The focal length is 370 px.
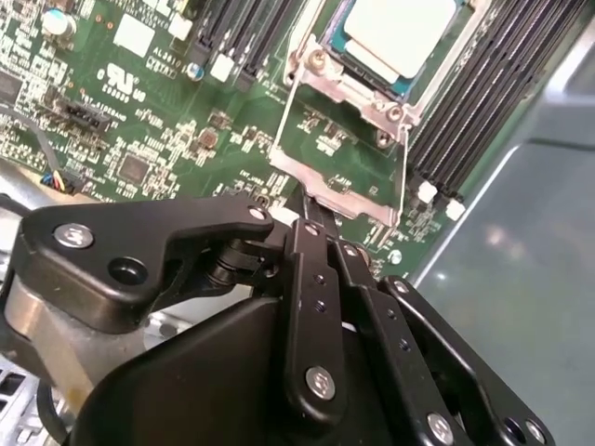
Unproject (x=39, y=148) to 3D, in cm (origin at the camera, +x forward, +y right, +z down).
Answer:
(16.1, -11.4, -3.3)

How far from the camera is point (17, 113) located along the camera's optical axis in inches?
6.11

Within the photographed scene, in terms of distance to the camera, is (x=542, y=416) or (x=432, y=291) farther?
(x=432, y=291)

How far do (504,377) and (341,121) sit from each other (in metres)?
0.133

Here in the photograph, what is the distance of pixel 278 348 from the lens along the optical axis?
0.238 feet

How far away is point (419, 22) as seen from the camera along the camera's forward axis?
0.166 meters

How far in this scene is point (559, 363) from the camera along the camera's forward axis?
13.1 centimetres

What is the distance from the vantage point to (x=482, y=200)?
0.201m

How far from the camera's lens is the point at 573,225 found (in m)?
0.151

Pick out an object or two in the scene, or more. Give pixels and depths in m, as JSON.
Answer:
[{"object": "metal plate", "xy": [322, 186], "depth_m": 0.172}, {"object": "cpu", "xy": [399, 32], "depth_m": 0.165}]

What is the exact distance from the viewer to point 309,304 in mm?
83

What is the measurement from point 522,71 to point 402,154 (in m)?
0.076

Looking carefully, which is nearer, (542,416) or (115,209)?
(115,209)

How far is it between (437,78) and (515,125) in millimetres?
55

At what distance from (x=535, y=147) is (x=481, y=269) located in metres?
0.069

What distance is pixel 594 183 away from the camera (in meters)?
0.151

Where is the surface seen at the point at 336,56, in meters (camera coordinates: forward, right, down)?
(0.167, 0.018, -0.076)

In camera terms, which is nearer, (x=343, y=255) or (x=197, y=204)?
(x=197, y=204)
